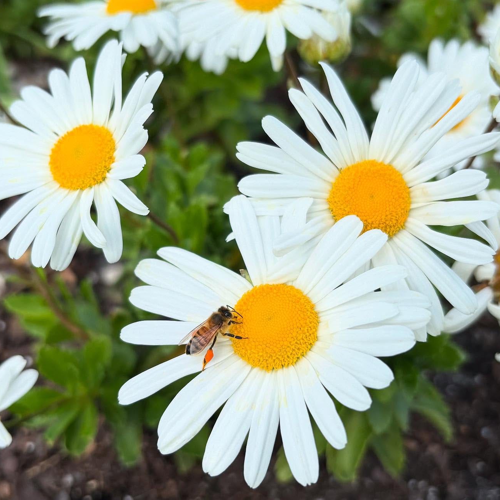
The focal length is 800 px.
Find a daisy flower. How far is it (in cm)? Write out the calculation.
Location: (272, 341)
Edges: (121, 403), (405, 272)
Apparent span = √((405 - 121)² + (403 - 272)²) = 313 px
Real span ≈ 6.2 cm
Depth = focal length · real span / apparent span = 800 · 6.2 / 313 = 15.8 cm
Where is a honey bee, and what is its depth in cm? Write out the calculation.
Location: (211, 333)
Edges: (187, 355), (235, 310)
Apparent span = √((235 - 187)² + (355 - 310)²) = 66 px
Real span ≈ 1.3 cm
Depth = focal length · real span / apparent span = 800 · 1.3 / 66 = 15.8 cm
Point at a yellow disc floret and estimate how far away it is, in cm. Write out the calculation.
Location: (274, 326)
Edges: (250, 364), (299, 290)
Apparent span = √((299 - 250)² + (364 - 290)²) = 89 px
Real span ≈ 1.8 cm
Depth = focal length · real span / apparent span = 800 · 1.8 / 89 = 16.2 cm
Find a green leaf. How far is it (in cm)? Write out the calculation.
Location: (352, 448)
Edges: (339, 480), (361, 412)
Apparent span = √((361 - 339)² + (480 - 412)²) = 71 px
Real span ≈ 1.8 cm
Depth = focal length · real span / apparent span = 800 · 1.8 / 71 = 20.3 cm
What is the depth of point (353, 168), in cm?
17.2
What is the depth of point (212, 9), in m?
0.211
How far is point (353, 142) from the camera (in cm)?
17.2
